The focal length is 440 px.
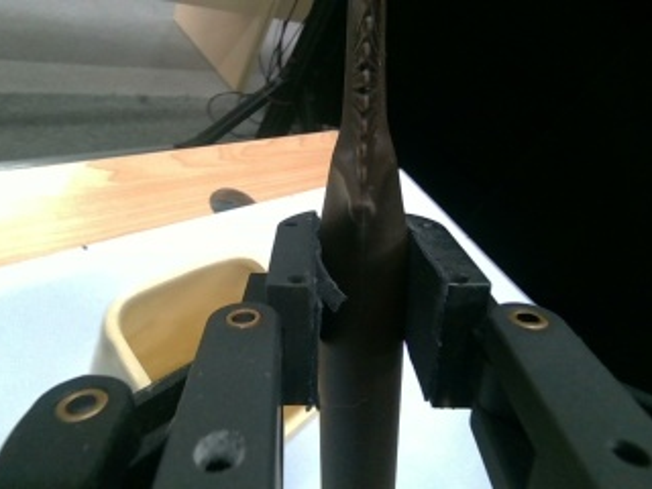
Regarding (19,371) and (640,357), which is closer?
(19,371)

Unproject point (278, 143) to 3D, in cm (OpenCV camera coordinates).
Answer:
(-5.7, -12.0, 52.7)

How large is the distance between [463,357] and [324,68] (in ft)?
4.793

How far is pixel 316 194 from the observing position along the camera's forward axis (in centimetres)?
46.5

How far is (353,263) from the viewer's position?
8.9cm

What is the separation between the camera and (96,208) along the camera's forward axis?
349mm

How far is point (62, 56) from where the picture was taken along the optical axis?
4.845 ft

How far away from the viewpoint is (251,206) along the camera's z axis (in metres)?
0.406

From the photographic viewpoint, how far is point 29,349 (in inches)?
9.53

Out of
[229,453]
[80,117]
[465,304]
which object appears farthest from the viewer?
[80,117]

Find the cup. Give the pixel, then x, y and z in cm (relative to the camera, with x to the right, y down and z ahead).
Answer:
[176,314], at (-6.9, 3.2, 20.2)

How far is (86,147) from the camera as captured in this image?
4.143 feet

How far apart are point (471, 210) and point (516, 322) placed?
1.221 meters

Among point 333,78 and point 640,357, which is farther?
point 333,78

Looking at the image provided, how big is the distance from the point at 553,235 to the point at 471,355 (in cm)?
114.9

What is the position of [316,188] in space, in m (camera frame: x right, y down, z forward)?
(-0.010, -0.063, 0.497)

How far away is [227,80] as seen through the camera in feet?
6.090

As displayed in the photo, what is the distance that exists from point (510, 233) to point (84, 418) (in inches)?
48.35
